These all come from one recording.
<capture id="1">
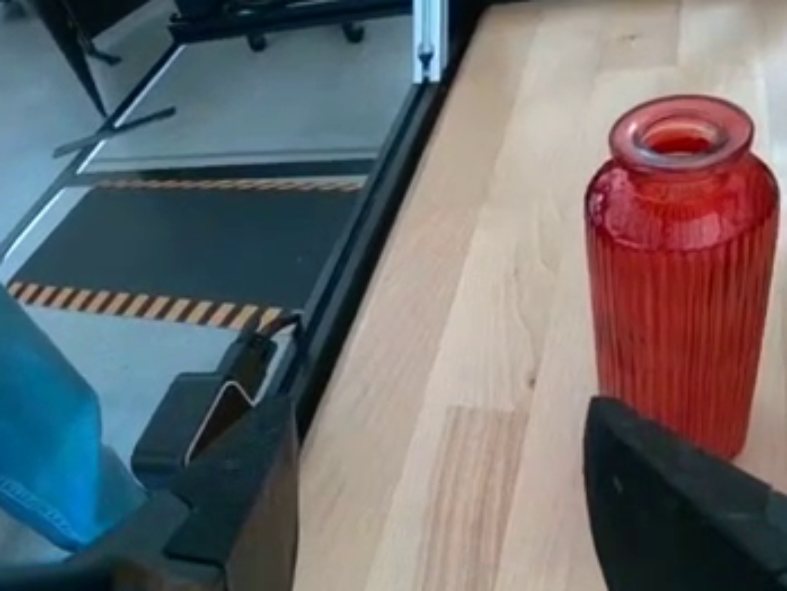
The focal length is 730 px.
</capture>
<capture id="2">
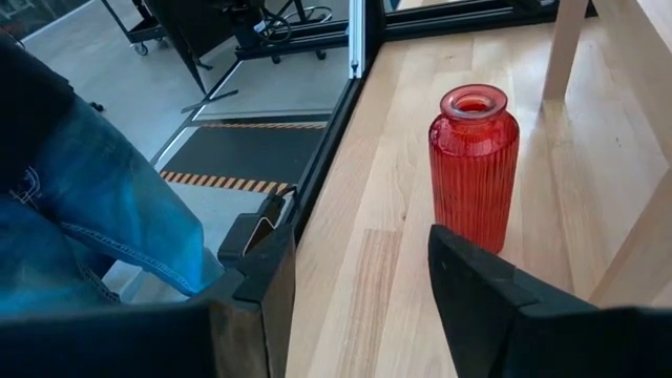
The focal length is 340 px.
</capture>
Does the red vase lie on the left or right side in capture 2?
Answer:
Right
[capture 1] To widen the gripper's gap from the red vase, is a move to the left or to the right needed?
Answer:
Left
